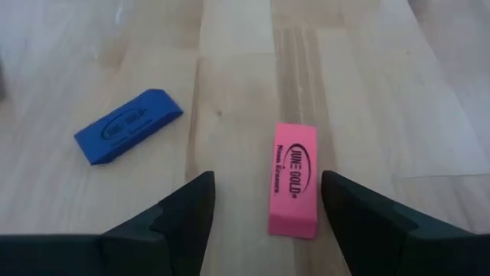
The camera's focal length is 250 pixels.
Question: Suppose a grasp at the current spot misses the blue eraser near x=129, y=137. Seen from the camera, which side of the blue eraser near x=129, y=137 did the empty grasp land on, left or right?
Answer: right

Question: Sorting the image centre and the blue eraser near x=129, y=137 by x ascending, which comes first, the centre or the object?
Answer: the object

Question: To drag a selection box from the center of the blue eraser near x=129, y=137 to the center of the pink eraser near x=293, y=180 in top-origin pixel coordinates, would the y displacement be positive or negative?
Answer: positive

